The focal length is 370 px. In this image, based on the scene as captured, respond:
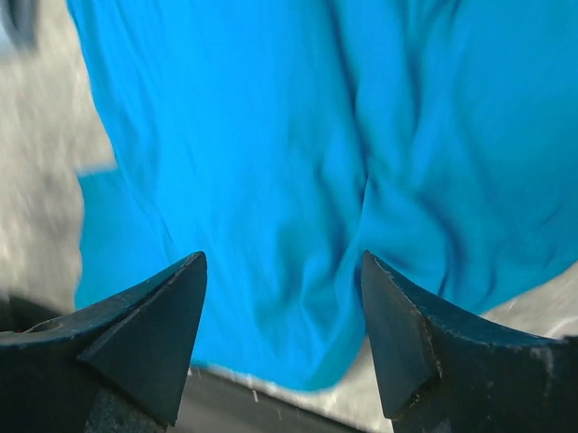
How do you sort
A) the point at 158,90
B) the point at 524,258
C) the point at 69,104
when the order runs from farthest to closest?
the point at 69,104 → the point at 158,90 → the point at 524,258

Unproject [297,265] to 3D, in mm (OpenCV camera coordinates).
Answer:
(7, 40, 300)

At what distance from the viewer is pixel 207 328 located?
34.8cm

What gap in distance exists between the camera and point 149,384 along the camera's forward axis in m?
0.094

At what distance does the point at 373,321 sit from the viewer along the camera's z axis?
0.122 metres

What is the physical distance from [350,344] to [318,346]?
31 mm

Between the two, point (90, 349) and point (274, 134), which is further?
point (274, 134)

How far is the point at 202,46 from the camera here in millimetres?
331

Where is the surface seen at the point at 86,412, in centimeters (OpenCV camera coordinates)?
(-3.8, 3.7, 6.8)

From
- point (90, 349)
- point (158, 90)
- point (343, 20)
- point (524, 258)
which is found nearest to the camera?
point (90, 349)

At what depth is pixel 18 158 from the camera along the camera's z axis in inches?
19.12

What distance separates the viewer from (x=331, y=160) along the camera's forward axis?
28.0 centimetres

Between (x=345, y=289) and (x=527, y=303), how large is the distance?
0.120 meters

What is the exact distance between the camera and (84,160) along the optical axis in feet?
1.382

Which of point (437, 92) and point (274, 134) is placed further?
point (274, 134)

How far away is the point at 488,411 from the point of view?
55mm

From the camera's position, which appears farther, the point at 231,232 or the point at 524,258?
the point at 231,232

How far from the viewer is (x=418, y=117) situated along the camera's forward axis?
249mm

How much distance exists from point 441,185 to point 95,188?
0.361 metres

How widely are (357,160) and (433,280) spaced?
10.1 centimetres

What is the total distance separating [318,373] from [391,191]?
0.153 meters

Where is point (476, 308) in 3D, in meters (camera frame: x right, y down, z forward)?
(0.124, 0.061, 0.239)

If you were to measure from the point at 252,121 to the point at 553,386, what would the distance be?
0.294 metres
